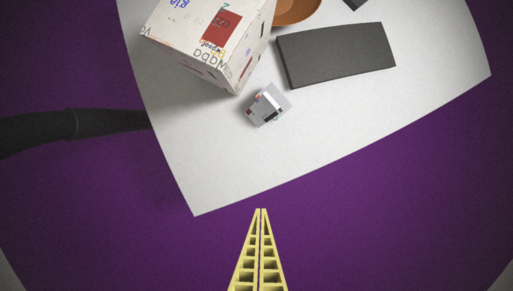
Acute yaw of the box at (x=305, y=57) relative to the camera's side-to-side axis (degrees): 16
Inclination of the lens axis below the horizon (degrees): 82
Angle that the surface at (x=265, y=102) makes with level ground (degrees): 65
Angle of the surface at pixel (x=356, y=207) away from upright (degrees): 90
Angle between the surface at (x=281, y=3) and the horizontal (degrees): 0
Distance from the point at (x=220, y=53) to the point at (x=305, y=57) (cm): 25.0
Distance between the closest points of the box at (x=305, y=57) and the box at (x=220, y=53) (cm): 1.9
